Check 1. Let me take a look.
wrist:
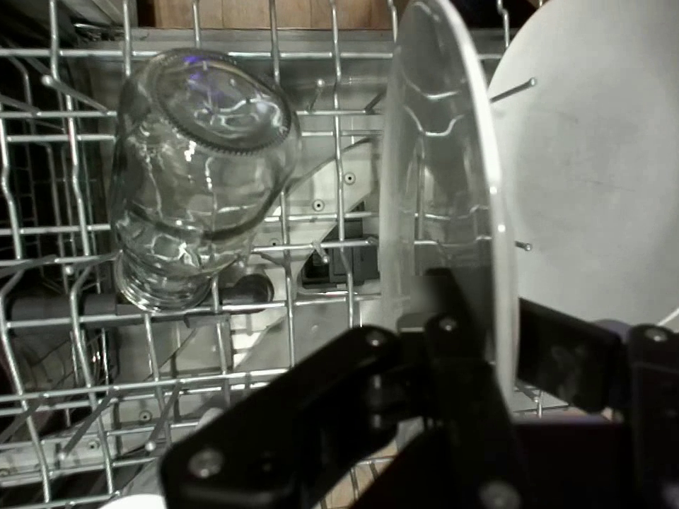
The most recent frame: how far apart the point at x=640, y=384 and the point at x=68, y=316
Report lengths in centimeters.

32.5

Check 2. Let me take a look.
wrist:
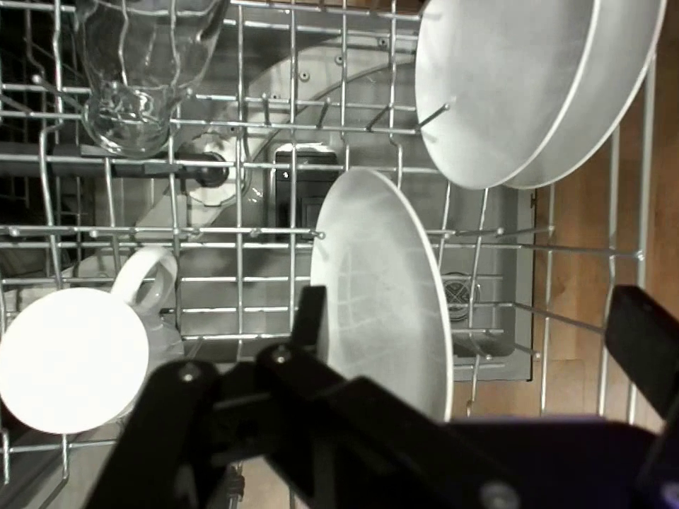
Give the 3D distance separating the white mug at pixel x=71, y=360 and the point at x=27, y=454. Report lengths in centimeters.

16.8

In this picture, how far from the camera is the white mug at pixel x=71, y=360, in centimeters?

30.8

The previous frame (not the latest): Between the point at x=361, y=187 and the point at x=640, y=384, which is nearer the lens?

point at x=640, y=384

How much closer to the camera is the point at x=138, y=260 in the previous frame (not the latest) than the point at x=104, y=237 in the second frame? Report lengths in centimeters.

15.0

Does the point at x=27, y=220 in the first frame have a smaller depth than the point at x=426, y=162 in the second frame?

yes

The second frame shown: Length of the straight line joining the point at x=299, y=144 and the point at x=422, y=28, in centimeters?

13.7

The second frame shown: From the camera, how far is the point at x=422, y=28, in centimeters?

41.8

